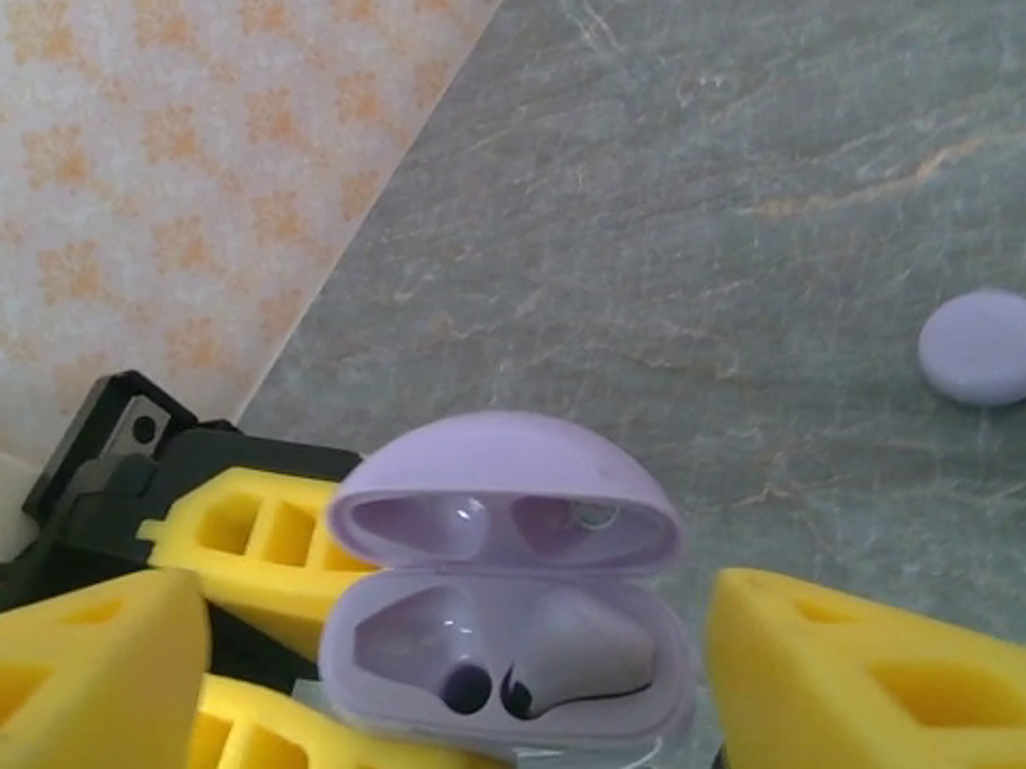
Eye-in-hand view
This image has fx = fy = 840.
Operator: Which of the round lavender disc and the lavender charging case is the camera farther from?
Robot: the round lavender disc
Operator: Would a 20 millimeters slot accommodate the lavender charging case widthwise? (Y/N)
Robot: N
Operator: Using depth, how far is the round lavender disc at <988, 342> from the lavender charging case at <490, 513>? In mm, please. No need to be exact.
Robot: 304 millimeters
